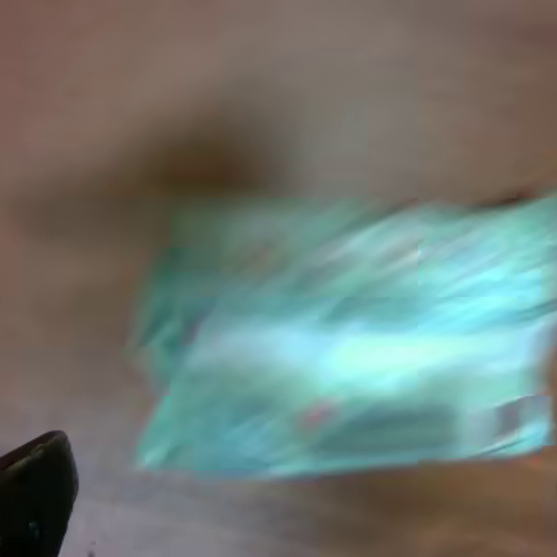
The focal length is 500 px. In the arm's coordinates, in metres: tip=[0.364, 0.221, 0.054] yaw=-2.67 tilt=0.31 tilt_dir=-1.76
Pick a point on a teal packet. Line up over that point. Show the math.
Teal packet: at (351, 325)
Going straight down, the gripper lands at: (275, 354)
Gap right in the picture ≈ 0.024 m
Gap up in the picture ≈ 0.008 m
Picture right, in the arm's axes = (cos(yaw), sin(yaw)) = (cos(-2.67), sin(-2.67)) = (-0.891, -0.454)
Picture up, in the arm's axes = (-sin(yaw), cos(yaw)) = (0.454, -0.891)
Move = gap right * picture right + gap up * picture up = 0.024 * (-0.891, -0.454) + 0.008 * (0.454, -0.891) = (-0.018, -0.018) m
New position = tip + move = (0.364, 0.221) + (-0.018, -0.018) = (0.346, 0.203) m
Length of the move = sqrt((-0.018)^2 + (-0.018)^2) = 0.025 m
Lined up before moving (within 0.02 m)? 0.025 >= 0.02, so no
